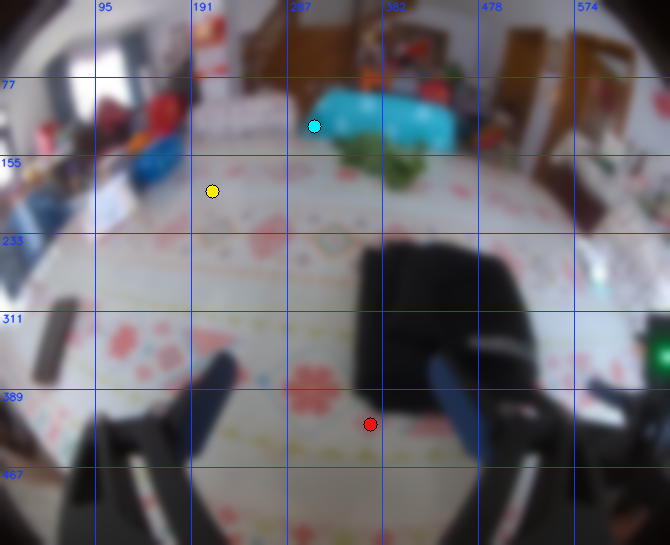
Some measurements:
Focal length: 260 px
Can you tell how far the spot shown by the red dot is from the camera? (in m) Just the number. 0.206
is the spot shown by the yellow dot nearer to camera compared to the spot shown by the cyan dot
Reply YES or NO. YES.
